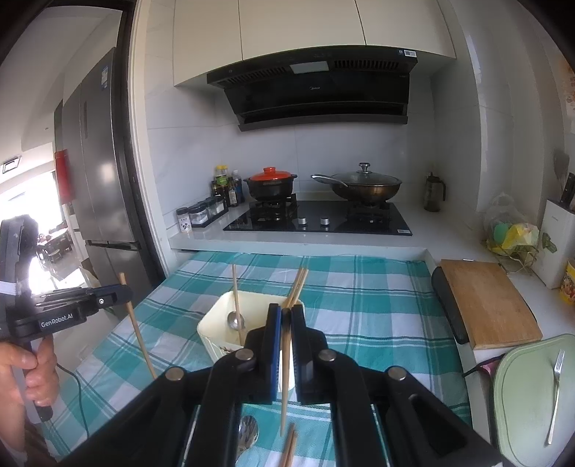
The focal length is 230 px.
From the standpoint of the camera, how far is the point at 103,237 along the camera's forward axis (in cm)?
102.3

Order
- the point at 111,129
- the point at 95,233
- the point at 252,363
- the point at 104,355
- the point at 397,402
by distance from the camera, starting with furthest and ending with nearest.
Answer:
the point at 95,233, the point at 111,129, the point at 104,355, the point at 252,363, the point at 397,402

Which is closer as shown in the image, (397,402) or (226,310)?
(397,402)

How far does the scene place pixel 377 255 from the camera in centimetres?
69.3

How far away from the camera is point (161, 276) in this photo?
0.936m

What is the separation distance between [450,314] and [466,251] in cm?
32.3

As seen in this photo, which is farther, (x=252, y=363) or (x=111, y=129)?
(x=111, y=129)

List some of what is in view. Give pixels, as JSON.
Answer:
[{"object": "wooden cutting board", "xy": [486, 301]}, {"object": "fridge", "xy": [93, 172]}, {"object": "fork", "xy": [557, 376]}]

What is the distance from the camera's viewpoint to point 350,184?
80.1 centimetres

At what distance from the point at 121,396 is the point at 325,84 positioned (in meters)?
1.281

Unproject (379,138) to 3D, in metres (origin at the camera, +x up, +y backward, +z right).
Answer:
(0.509, -1.051, 0.482)

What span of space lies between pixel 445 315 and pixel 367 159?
909 mm

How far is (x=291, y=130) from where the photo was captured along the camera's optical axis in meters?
1.166

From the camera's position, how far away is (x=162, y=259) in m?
0.892

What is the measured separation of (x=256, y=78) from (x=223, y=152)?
55.6 cm

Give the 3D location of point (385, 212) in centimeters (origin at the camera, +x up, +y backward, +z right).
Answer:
(8.8, -85.9, 39.8)

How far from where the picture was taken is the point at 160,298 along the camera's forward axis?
1.976 ft

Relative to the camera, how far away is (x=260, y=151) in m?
1.253
